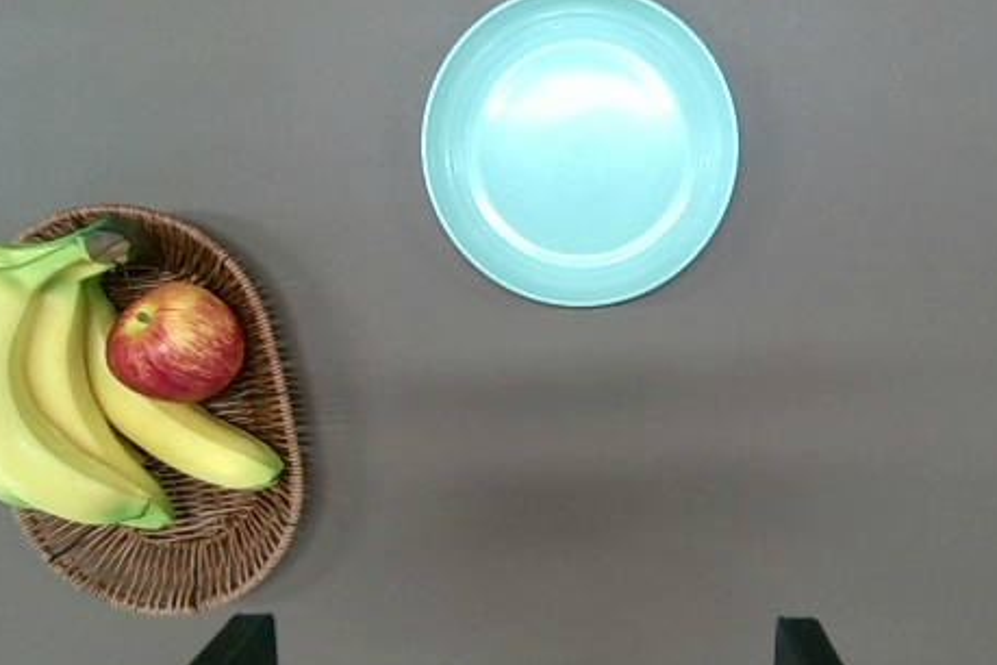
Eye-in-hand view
The range from the camera to the plate at (578, 127) is 54.0 cm.
To fit around the red apple, the fingers should spread 7.7 cm.
Straight-line distance, the plate at (578, 127) to the basket at (224, 540): 37.1 cm.
